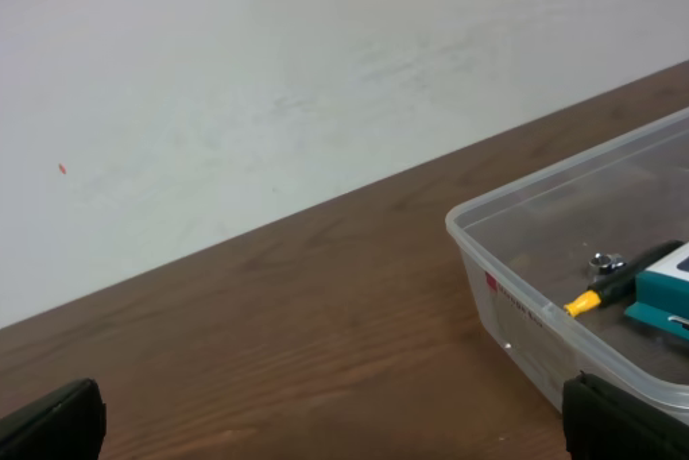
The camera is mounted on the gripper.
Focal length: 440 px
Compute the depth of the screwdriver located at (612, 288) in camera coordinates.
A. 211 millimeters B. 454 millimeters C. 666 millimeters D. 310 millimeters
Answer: D.
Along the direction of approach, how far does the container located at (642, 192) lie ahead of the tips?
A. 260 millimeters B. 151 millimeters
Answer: A.
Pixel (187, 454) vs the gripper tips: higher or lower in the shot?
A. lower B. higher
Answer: A.
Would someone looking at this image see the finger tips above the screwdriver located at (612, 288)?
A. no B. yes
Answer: A.
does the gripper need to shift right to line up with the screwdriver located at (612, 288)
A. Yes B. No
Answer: A.
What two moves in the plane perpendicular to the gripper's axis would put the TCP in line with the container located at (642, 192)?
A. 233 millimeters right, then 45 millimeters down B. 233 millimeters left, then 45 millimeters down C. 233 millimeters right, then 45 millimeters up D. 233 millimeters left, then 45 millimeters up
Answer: A.
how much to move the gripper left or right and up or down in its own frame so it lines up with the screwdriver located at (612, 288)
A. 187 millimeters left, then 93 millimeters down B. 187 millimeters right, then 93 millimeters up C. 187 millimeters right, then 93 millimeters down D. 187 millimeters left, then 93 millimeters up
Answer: C.
